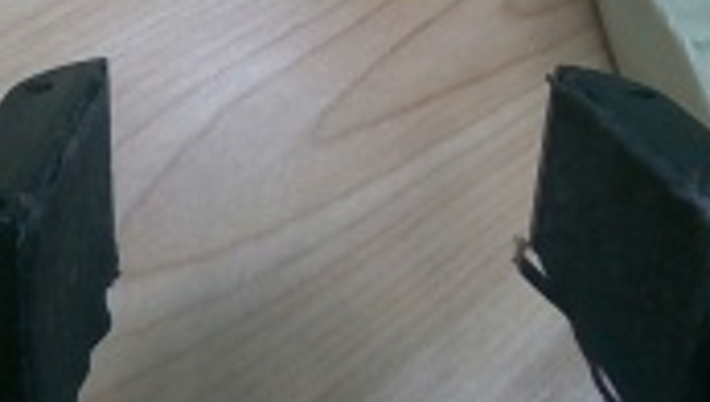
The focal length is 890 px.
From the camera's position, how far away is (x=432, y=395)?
0.128 m

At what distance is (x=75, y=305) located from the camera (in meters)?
0.083

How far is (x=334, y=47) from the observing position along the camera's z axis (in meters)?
0.152

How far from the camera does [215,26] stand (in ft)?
0.482

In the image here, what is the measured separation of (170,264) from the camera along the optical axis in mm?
125

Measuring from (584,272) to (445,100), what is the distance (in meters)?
0.065

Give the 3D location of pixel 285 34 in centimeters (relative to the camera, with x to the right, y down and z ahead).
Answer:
(-1.2, -2.9, 15.1)

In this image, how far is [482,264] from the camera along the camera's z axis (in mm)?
141

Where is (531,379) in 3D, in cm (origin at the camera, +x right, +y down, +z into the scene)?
(2.4, 2.5, 13.4)

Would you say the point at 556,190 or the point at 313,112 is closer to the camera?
the point at 556,190

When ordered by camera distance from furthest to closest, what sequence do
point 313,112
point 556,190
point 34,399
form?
point 313,112, point 556,190, point 34,399

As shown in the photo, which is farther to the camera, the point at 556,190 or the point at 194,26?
the point at 194,26

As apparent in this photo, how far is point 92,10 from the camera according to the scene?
14.1 cm

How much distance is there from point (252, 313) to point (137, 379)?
18 millimetres

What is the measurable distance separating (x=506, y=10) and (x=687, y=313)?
0.100 m

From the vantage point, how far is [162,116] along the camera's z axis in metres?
0.136

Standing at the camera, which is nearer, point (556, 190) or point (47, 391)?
point (47, 391)

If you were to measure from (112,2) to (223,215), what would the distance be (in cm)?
4.3

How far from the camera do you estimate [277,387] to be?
0.122 meters

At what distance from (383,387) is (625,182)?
53 mm

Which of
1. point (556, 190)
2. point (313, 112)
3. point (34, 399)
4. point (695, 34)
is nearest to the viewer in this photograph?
point (34, 399)

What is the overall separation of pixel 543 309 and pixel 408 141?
3.3 cm

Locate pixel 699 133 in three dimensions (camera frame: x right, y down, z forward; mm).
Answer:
(32, -7, 88)
